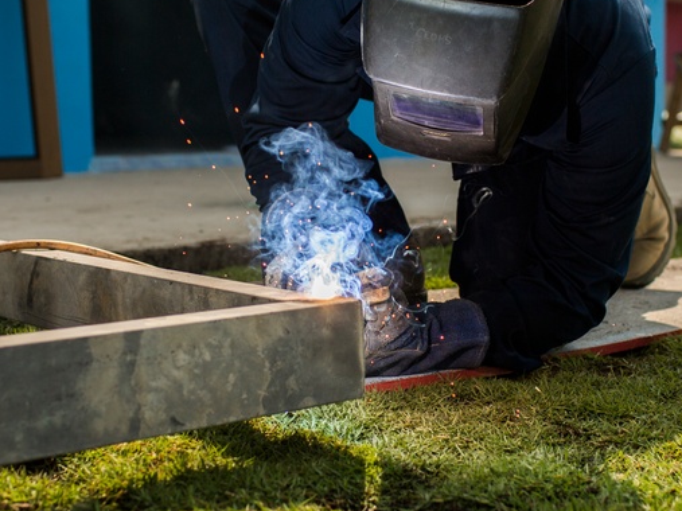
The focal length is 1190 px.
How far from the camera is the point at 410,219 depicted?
4.02 metres

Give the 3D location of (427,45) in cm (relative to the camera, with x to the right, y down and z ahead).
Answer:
(12, -30, 172)

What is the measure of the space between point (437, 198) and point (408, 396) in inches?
107

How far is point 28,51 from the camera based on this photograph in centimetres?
565

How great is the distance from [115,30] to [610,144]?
5.17 metres

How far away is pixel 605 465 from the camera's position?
1.72m

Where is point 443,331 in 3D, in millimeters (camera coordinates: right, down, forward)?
(193, 143, 2256)

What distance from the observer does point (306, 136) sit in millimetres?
2423

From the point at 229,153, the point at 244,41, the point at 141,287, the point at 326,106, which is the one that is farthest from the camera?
the point at 229,153

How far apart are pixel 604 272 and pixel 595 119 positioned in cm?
34

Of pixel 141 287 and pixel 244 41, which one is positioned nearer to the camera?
pixel 141 287

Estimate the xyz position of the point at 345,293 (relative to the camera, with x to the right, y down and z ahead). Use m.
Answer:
(0.01, 0.07, 2.16)

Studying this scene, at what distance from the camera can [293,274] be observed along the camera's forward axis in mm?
2219

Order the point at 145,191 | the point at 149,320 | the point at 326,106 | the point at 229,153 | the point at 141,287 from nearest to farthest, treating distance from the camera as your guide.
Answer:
the point at 149,320, the point at 141,287, the point at 326,106, the point at 145,191, the point at 229,153

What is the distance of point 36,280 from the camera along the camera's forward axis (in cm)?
221

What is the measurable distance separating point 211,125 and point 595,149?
217 inches

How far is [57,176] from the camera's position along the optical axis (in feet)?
19.0

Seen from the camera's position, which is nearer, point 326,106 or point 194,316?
point 194,316

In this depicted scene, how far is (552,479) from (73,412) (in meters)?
0.66

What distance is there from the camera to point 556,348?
2397 mm

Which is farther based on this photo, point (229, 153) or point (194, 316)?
point (229, 153)

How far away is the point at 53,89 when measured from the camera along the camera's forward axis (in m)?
5.74

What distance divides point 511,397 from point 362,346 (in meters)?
0.48
